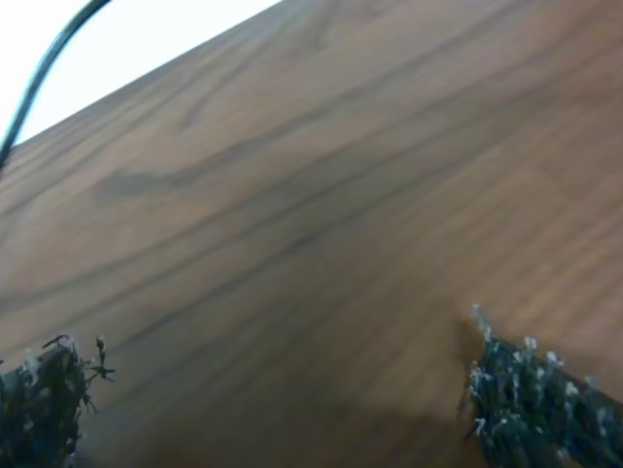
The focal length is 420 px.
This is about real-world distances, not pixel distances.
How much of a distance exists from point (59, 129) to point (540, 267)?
0.211 m

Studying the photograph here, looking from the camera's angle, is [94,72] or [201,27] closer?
[94,72]

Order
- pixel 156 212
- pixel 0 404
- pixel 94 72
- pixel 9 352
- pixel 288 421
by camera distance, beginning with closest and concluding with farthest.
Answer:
pixel 0 404 → pixel 288 421 → pixel 9 352 → pixel 156 212 → pixel 94 72

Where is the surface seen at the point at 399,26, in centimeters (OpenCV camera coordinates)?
(4.1, -9.7, 20.2)

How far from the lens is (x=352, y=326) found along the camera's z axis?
0.378ft

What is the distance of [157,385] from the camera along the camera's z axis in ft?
0.368

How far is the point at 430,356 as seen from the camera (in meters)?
0.108

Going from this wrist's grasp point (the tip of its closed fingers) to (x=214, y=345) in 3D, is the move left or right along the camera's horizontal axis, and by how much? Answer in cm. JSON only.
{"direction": "left", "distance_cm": 1.8}

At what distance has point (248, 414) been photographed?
0.105 m

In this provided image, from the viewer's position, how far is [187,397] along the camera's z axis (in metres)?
0.109

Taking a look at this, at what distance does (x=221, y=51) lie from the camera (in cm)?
21.6

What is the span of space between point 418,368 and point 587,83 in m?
0.123

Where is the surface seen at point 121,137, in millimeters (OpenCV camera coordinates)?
(-87, -44, 184)

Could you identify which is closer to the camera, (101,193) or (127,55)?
(101,193)

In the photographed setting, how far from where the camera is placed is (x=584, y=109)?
150 millimetres

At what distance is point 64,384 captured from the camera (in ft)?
0.276

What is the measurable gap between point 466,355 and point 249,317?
0.189 feet

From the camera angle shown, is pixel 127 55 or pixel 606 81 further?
pixel 127 55

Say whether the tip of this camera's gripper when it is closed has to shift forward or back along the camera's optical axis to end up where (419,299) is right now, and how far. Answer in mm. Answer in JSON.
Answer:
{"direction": "forward", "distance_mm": 23}

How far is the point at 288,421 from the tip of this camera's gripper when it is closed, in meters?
0.014

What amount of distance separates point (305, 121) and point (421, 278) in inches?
3.26

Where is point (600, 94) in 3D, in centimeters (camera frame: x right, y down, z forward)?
(9.9, -4.8, 15.4)

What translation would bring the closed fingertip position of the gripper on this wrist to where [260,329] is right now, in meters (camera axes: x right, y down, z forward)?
(-0.005, -0.008, 0.024)

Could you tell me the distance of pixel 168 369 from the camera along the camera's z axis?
0.114 metres

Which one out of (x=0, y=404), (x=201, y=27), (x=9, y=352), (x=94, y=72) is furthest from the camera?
(x=201, y=27)

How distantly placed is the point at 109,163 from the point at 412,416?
0.152 metres

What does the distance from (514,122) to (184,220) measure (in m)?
0.120
